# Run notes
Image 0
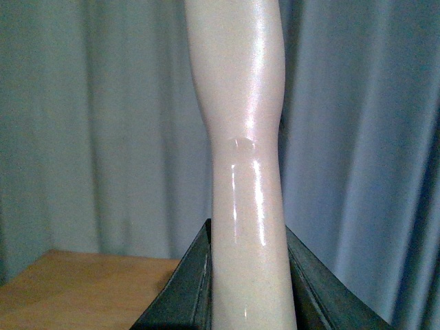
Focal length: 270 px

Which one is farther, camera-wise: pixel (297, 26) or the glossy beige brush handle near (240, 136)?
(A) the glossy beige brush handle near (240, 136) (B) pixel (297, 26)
B
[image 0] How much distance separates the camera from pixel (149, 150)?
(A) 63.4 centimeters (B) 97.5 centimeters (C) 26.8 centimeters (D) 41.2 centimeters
A
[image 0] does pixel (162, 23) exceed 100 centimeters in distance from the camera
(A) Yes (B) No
B
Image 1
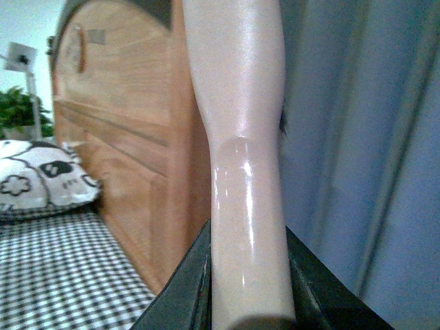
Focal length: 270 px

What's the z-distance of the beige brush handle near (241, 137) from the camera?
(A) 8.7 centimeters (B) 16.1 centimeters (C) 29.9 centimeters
A
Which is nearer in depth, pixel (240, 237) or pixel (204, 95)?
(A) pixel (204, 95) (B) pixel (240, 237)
B
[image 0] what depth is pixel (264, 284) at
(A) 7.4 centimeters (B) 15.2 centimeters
A
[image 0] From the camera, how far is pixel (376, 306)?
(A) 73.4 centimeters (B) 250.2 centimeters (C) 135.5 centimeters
A
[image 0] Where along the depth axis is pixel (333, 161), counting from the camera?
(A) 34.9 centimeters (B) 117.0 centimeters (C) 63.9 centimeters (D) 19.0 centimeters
C
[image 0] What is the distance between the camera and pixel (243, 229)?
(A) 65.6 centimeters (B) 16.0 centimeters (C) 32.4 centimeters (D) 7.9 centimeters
D
